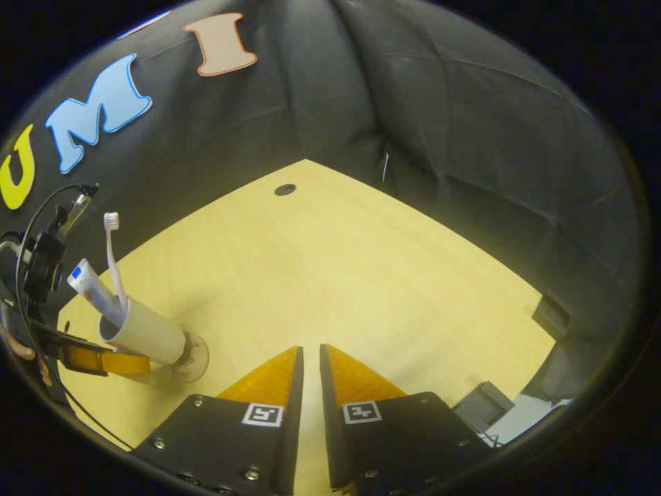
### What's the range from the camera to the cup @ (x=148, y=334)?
It's roughly 154 millimeters from the lens.

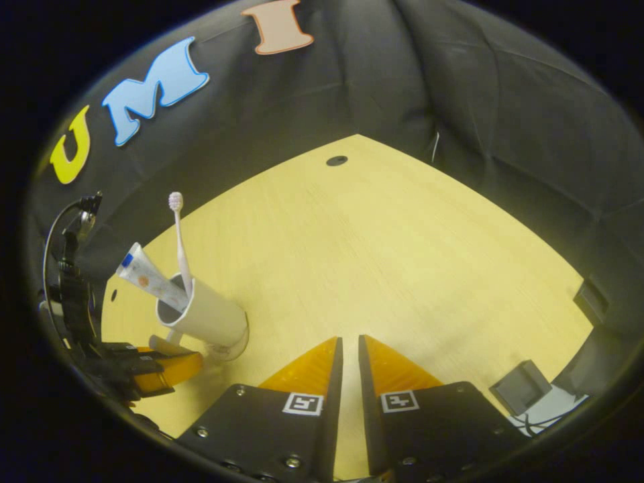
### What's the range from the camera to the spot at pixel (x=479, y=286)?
It's roughly 192 millimeters from the lens.

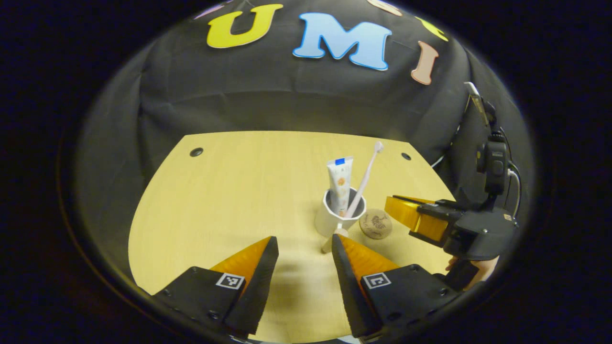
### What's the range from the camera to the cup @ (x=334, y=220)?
It's roughly 245 millimeters from the lens.

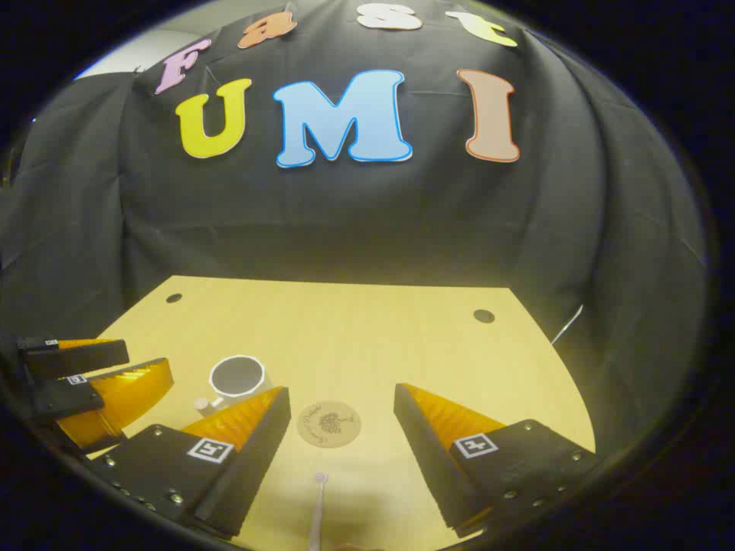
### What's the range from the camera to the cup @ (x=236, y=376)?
It's roughly 278 millimeters from the lens.

